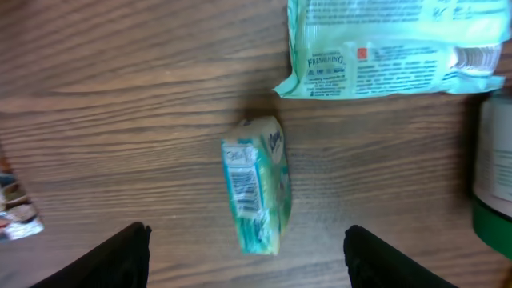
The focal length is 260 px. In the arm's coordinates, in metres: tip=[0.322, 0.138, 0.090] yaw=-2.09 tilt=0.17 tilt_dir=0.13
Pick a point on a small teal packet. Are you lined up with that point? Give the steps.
Small teal packet: at (258, 186)
Going straight down, the gripper lands at: (263, 182)
Gap right in the picture ≈ -0.003 m
Gap up in the picture ≈ -0.003 m
Picture right, in the arm's axes = (cos(yaw), sin(yaw)) = (cos(-2.09), sin(-2.09)) = (-0.496, -0.868)
Picture up, in the arm's axes = (-sin(yaw), cos(yaw)) = (0.868, -0.496)
Move = gap right × picture right + gap up × picture up = -0.003 × (-0.496, -0.868) + (-0.003) × (0.868, -0.496) = (-0.001, 0.004) m
Target = tip + move = (0.322, 0.138) + (-0.001, 0.004) = (0.321, 0.142) m
Length of the move = √((-0.001)² + 0.004²) = 0.004 m
Lined up (within 0.02 m)? 0.004 < 0.02, so yes
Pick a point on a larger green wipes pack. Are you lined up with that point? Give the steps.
Larger green wipes pack: at (384, 48)
Going straight down, the gripper lands at: (263, 182)
Gap right in the picture ≈ 0.062 m
Gap up in the picture ≈ 0.070 m
Picture right, in the arm's axes = (cos(yaw), sin(yaw)) = (cos(-2.09), sin(-2.09)) = (-0.496, -0.868)
Picture up, in the arm's axes = (-sin(yaw), cos(yaw)) = (0.868, -0.496)
Move = gap right × picture right + gap up × picture up = 0.062 × (-0.496, -0.868) + 0.070 × (0.868, -0.496) = (0.030, -0.089) m
Target = tip + move = (0.322, 0.138) + (0.030, -0.089) = (0.352, 0.049) m
Length of the move = √(0.030² + (-0.089)²) = 0.094 m
Lined up (within 0.02 m)? 0.094 ≥ 0.02, so no
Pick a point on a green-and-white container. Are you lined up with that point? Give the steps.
Green-and-white container: at (495, 144)
Going straight down, the gripper lands at: (263, 182)
Gap right in the picture ≈ 0.119 m
Gap up in the picture ≈ 0.022 m
Picture right, in the arm's axes = (cos(yaw), sin(yaw)) = (cos(-2.09), sin(-2.09)) = (-0.496, -0.868)
Picture up, in the arm's axes = (-sin(yaw), cos(yaw)) = (0.868, -0.496)
Move = gap right × picture right + gap up × picture up = 0.119 × (-0.496, -0.868) + 0.022 × (0.868, -0.496) = (-0.040, -0.114) m
Target = tip + move = (0.322, 0.138) + (-0.040, -0.114) = (0.282, 0.024) m
Length of the move = √((-0.040)² + (-0.114)²) = 0.121 m
Lined up (within 0.02 m)? 0.121 ≥ 0.02, so no
